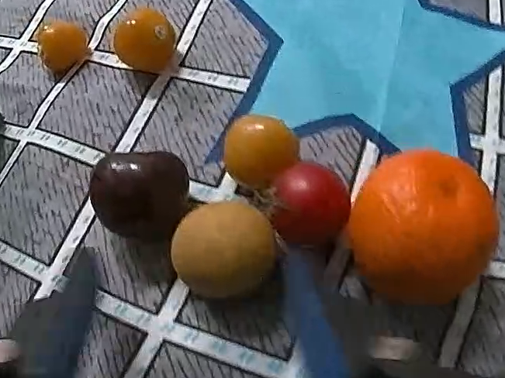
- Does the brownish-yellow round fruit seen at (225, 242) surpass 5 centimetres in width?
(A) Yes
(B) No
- B
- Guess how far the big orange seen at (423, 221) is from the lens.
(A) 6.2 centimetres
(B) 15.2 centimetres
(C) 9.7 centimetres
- C
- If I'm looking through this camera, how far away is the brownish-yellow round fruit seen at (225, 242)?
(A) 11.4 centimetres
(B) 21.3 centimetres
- A
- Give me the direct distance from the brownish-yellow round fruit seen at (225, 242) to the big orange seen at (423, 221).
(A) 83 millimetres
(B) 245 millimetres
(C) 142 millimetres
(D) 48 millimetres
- D
